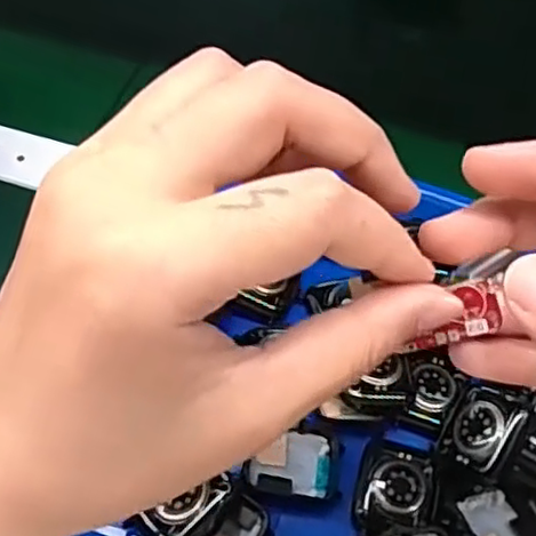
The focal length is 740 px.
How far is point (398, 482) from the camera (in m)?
0.32
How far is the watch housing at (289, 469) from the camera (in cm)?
33.2
